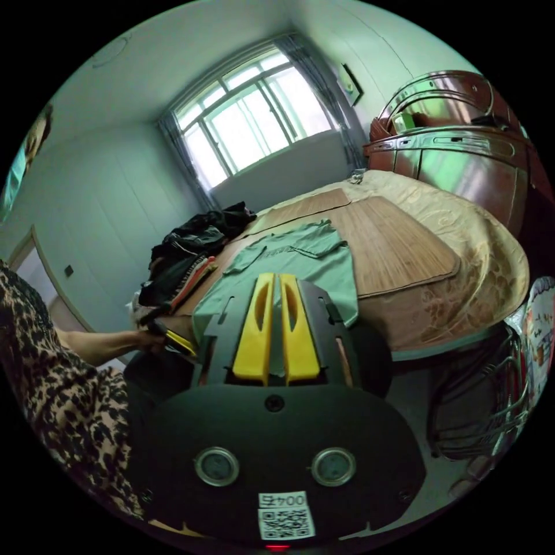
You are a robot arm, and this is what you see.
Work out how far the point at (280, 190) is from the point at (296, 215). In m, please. 1.56
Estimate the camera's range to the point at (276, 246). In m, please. 0.76
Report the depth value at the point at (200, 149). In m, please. 2.17
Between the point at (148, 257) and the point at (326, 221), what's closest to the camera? point at (326, 221)
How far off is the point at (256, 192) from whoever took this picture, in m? 2.41
